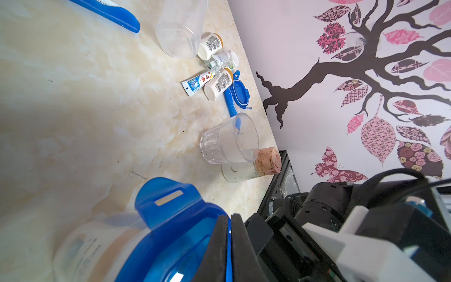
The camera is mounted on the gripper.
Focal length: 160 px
gripper has to go right for the white bottle at pixel (215, 87)?
=> no
Give the up/down error between the gripper's forward axis and the white bottle at pixel (215, 87), measured in the wrist camera view. I need it in inches.
=> Moving 0.7 inches up aligns it.
How much more forward travel do the fingers need to be level with the white bottle at pixel (215, 87), in inches?
=> About 11.6 inches, forward only.
